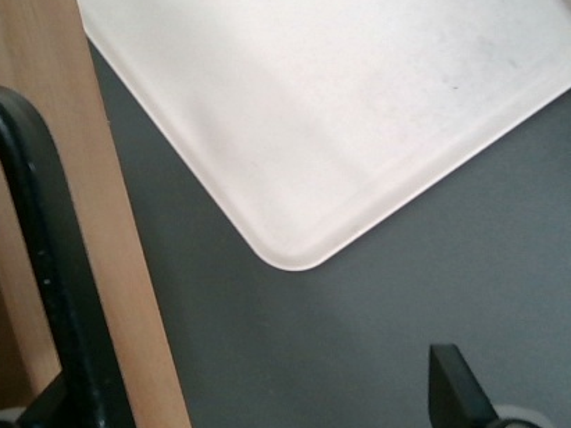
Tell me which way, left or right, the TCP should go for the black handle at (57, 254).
left
